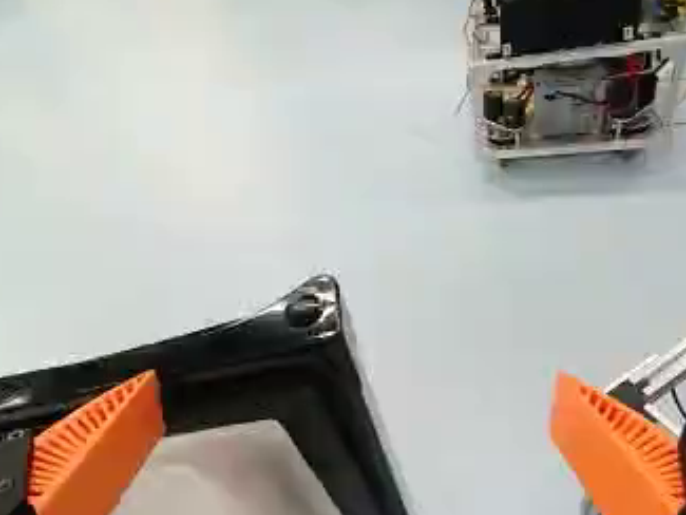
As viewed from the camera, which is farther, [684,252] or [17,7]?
[17,7]

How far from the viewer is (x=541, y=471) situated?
868 millimetres

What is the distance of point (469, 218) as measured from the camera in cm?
140.3

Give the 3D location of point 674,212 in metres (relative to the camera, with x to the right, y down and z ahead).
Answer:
(0.846, -0.114, 1.248)

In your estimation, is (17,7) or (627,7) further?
(17,7)

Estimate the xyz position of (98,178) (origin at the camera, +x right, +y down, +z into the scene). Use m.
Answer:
(-0.992, -0.318, 2.094)

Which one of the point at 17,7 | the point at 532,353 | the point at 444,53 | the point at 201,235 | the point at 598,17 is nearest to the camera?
the point at 532,353

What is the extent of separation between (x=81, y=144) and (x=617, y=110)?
7.244ft

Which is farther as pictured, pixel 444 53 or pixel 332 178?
pixel 444 53

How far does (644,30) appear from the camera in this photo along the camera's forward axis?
119.5cm

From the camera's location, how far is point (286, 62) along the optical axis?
2563mm

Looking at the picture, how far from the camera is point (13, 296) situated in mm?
1640

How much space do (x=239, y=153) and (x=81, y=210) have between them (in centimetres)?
63.4

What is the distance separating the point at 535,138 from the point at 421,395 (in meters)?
0.857

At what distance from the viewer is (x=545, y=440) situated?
0.910 meters

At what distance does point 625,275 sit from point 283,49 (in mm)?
2155

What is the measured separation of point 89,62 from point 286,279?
2.684m

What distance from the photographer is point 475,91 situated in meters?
1.403

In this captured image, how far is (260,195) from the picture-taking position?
173.2cm

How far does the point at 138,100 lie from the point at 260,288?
5.633 feet

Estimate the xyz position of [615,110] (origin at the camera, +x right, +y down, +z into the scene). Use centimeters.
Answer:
(73.8, -39.4, 134.0)

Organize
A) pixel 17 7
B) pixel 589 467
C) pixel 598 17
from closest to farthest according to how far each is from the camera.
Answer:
pixel 589 467 < pixel 598 17 < pixel 17 7

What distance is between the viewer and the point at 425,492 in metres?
0.894
